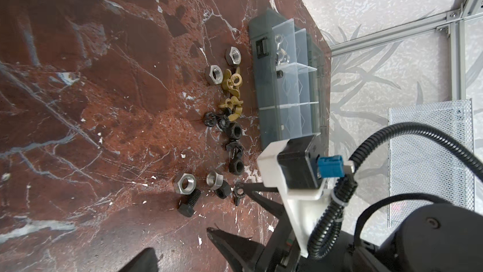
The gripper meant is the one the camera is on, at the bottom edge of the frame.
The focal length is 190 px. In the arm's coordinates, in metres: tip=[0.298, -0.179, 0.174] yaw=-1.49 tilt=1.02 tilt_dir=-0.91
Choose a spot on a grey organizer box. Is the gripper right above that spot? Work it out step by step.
Grey organizer box: pixel (288, 58)
Where the gripper would land: (118, 207)
Gap right in the image ≈ 0.266 m
Gap up in the image ≈ 0.221 m
Image right, in the arm's axes = (cos(yaw), sin(yaw)) = (cos(-1.49), sin(-1.49)) = (0.081, -0.997)
Image up, in the arm's axes = (-sin(yaw), cos(yaw)) = (0.997, 0.081)
Move = gap right × image right + gap up × image up = 0.266 × (0.081, -0.997) + 0.221 × (0.997, 0.081) = (0.242, -0.247) m
Goal = tip + move = (0.298, -0.179) + (0.242, -0.247) = (0.540, -0.426) m
Length of the move = √(0.242² + (-0.247)²) = 0.346 m
Lined up (within 0.02 m)? 0.346 ≥ 0.02, so no
